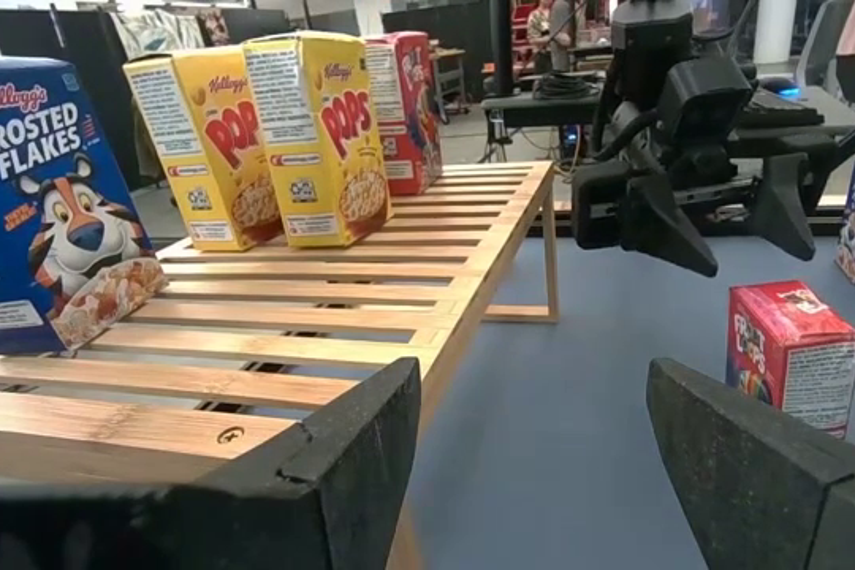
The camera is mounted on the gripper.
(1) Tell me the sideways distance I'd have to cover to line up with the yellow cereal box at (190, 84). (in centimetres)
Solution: left 18.7
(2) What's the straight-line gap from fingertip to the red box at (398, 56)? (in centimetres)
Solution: 33.9
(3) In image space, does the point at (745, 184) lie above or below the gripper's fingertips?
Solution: above
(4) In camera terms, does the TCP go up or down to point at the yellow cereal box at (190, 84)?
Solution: up
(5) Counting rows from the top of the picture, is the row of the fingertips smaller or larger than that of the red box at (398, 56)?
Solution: larger
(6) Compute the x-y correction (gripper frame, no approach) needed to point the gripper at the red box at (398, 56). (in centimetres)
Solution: left 7.9, then up 8.9
